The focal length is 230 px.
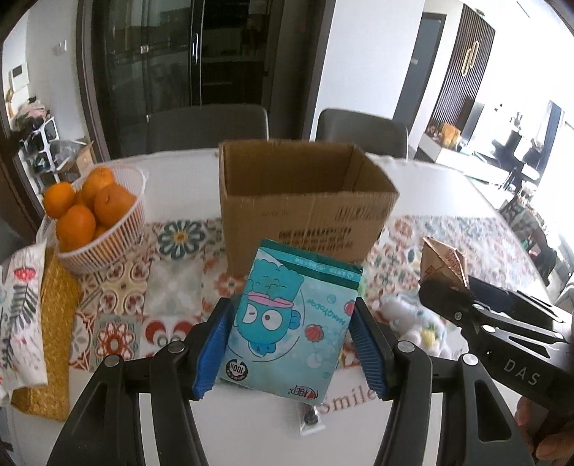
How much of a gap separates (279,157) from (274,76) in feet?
4.407

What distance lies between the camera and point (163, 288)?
316 millimetres

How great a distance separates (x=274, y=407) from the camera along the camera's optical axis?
0.738 feet

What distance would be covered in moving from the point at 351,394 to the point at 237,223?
26.3 cm

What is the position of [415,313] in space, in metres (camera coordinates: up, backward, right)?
(-0.112, -0.279, 0.180)

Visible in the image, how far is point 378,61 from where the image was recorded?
43.52 inches

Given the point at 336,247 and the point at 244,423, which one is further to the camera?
the point at 336,247

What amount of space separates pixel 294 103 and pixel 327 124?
39.31 inches

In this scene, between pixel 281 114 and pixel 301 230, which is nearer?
pixel 301 230

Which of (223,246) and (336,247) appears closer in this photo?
(336,247)

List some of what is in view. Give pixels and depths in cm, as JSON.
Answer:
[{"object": "open cardboard box", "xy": [304, 201], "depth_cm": 26.3}, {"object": "blue tissue pack", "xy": [289, 323], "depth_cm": 9.5}]

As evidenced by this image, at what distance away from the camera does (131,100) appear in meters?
1.117

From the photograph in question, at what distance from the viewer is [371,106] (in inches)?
53.43

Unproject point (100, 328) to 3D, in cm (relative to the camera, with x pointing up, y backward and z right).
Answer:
(-14.1, -24.7, -28.4)

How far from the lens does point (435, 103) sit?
80.51 inches

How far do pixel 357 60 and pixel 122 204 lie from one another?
146.4 cm

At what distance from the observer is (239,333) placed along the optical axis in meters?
0.094

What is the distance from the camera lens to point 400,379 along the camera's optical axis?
0.060 meters
